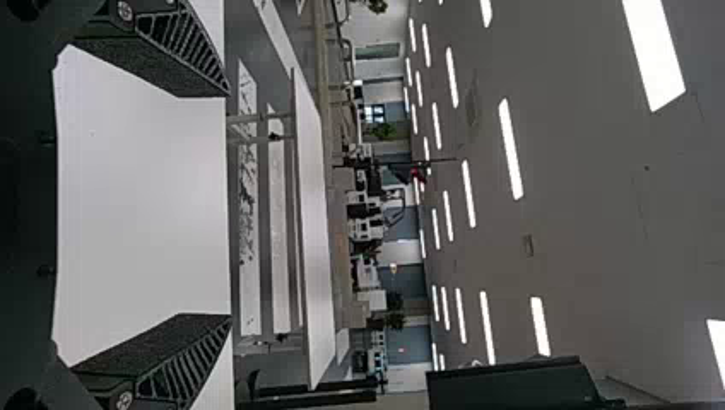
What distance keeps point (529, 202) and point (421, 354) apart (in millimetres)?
8389

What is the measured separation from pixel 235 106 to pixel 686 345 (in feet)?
10.844

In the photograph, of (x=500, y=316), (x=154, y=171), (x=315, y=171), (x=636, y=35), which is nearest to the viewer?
(x=154, y=171)

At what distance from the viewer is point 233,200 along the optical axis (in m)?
2.614

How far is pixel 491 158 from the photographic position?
5.499 m

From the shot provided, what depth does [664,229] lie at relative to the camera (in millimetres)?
2203

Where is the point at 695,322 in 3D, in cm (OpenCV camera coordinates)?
(180.8, 65.8, 203.9)

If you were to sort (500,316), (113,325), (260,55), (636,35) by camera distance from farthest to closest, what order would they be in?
(500,316)
(260,55)
(636,35)
(113,325)

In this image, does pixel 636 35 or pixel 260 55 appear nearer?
pixel 636 35

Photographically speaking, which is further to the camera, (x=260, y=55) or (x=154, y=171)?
(x=260, y=55)

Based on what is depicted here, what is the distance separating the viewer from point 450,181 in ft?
27.525

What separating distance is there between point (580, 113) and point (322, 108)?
4940mm

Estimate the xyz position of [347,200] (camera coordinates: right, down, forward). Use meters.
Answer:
(-0.512, -0.068, 9.410)

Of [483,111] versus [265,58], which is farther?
[483,111]

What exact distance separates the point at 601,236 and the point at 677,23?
4.988 ft

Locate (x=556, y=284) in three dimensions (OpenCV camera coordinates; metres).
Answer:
(1.880, 0.811, 3.690)

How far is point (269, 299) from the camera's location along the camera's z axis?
10.371ft

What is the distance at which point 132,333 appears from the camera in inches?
16.10

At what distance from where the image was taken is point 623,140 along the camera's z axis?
251.8 centimetres

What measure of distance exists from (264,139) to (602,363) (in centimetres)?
310.9

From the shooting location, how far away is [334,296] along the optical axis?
22.104 feet

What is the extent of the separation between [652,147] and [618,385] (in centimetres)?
172.7

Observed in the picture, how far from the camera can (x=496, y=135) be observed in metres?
5.183
